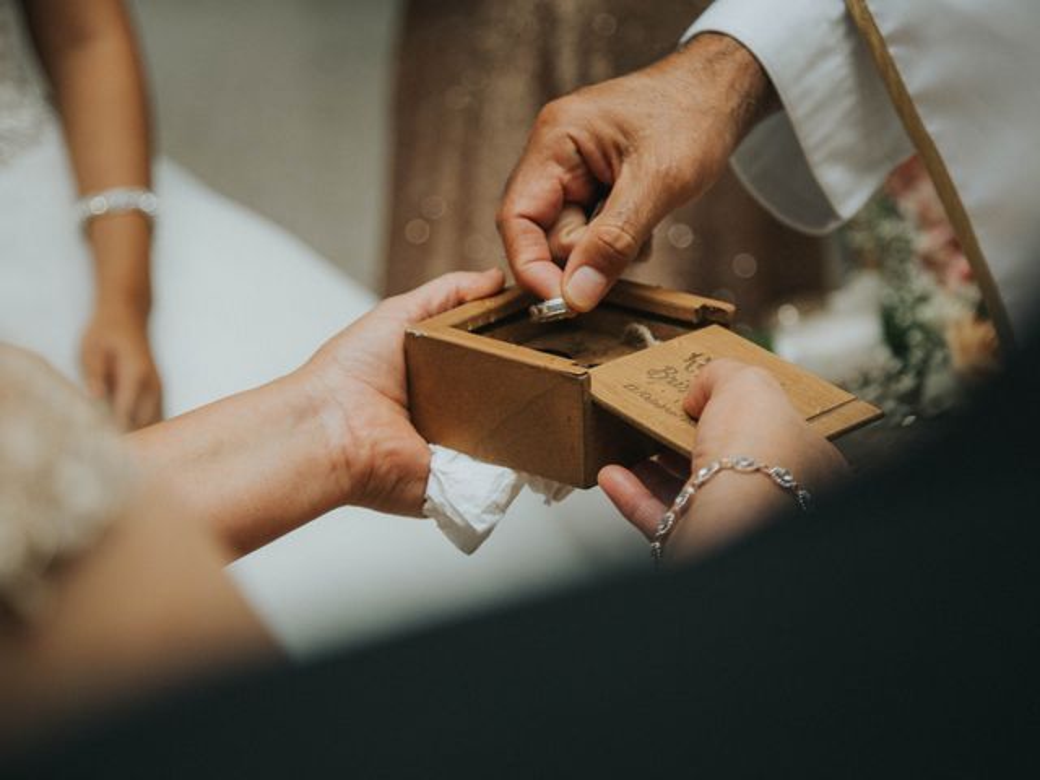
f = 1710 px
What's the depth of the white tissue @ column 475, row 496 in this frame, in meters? 0.827 m
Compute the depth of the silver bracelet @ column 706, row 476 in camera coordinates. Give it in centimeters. 69.0 cm
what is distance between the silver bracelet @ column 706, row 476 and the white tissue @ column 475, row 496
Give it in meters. 0.169 m
